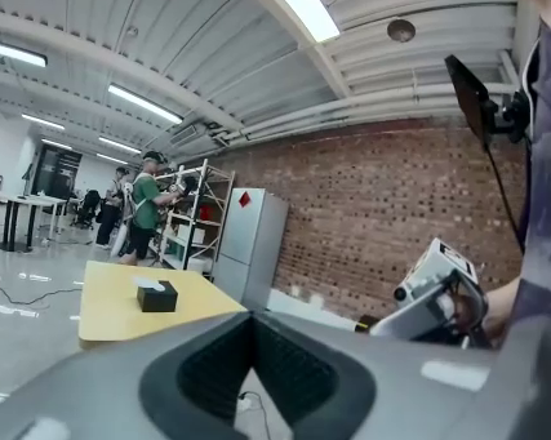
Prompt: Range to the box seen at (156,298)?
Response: around 1.7 feet

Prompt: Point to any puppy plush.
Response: I can't spot any puppy plush.

